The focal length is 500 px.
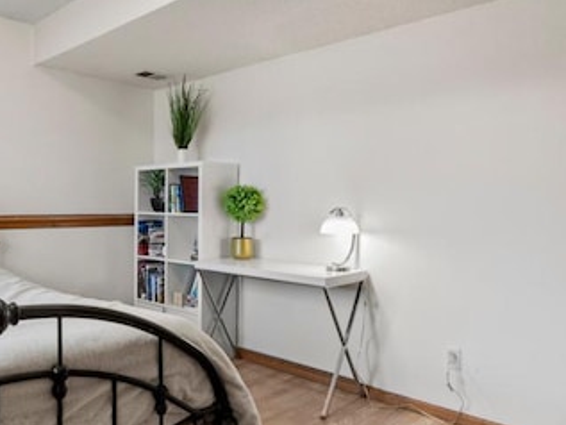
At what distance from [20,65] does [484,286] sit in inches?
120

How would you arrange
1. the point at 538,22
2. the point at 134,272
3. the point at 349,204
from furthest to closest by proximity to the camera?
the point at 134,272 → the point at 349,204 → the point at 538,22

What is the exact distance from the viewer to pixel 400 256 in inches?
116

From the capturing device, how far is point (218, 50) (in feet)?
10.2

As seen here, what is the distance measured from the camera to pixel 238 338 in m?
3.63

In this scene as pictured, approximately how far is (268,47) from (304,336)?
6.03 feet

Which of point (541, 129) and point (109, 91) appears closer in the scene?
point (541, 129)

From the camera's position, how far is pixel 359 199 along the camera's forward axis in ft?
10.2

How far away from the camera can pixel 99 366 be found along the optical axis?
120cm

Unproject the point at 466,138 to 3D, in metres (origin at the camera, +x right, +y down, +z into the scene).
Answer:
(0.88, -0.38, 2.77)

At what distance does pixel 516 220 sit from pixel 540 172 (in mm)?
240

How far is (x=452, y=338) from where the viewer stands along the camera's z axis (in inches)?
111

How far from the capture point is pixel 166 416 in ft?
4.66

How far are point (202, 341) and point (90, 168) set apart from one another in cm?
245

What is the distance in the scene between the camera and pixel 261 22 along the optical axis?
2.69 metres

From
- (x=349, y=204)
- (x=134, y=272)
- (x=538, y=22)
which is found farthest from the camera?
(x=134, y=272)

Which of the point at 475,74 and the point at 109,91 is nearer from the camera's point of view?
the point at 475,74

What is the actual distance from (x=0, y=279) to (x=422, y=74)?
241cm

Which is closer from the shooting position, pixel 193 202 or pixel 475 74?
pixel 475 74

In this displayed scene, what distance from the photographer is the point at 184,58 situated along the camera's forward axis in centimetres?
321

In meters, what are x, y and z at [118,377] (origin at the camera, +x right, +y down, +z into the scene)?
(-0.43, 0.43, 1.23)

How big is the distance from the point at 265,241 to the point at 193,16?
5.24 feet

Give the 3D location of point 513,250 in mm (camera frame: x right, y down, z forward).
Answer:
(1038, 179, 2664)
